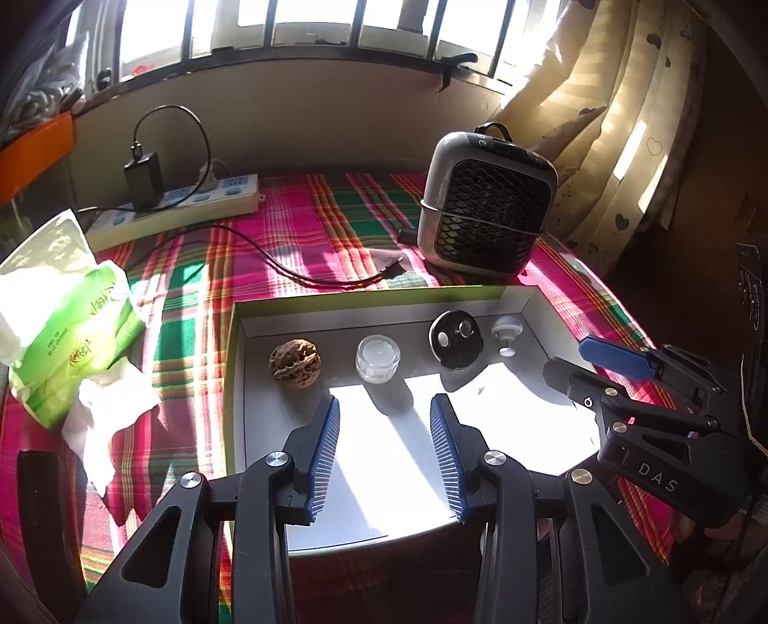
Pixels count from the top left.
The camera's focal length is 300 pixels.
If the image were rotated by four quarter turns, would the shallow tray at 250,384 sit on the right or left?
Left

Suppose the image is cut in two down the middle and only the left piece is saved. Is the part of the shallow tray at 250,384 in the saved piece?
Yes

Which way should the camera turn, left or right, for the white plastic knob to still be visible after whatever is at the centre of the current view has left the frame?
Right

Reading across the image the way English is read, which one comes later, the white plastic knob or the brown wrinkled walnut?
The white plastic knob

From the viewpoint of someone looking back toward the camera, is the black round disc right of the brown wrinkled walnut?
No

